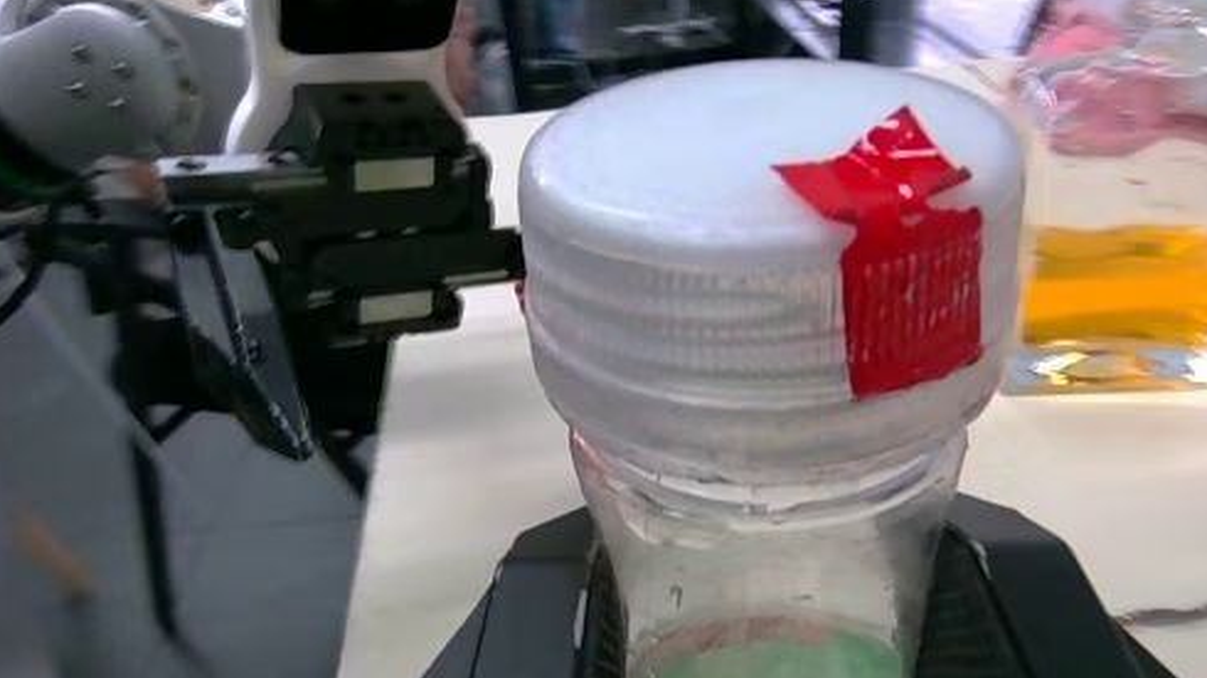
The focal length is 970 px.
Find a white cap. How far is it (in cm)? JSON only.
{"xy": [681, 274], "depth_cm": 6.1}
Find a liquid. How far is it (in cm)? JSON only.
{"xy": [1124, 302], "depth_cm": 36.6}
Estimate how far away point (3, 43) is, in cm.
27.9
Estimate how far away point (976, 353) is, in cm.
6.5
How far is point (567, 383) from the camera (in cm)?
7.0
